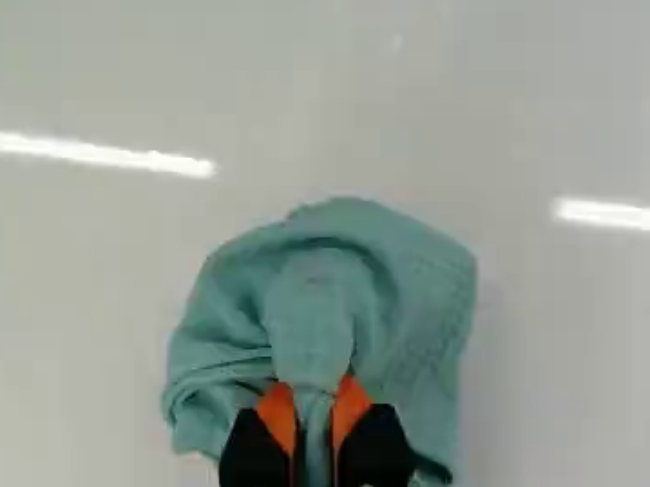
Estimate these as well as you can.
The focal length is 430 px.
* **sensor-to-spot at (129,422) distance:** 23.8 centimeters
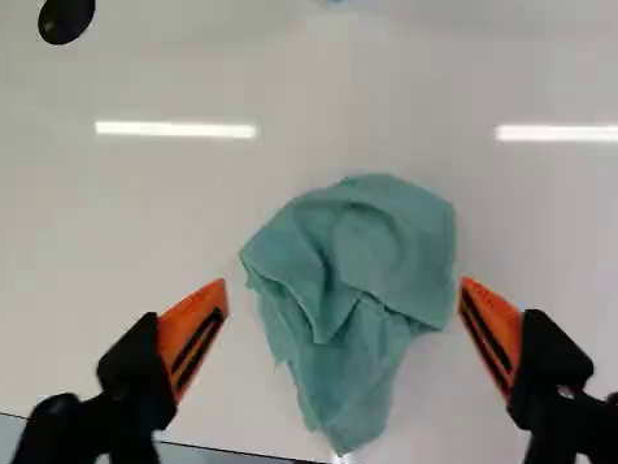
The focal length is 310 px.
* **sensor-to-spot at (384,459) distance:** 28.6 centimeters
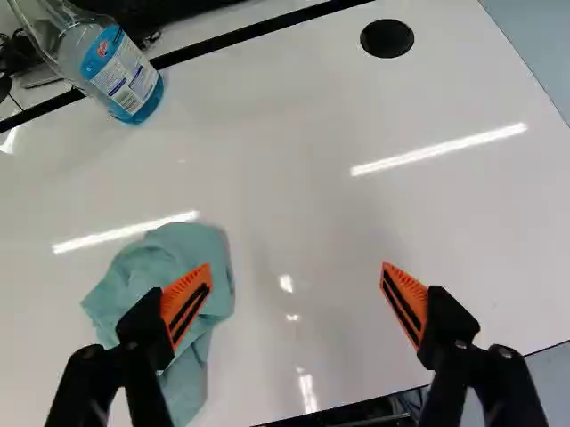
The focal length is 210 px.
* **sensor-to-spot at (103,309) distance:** 27.2 centimeters
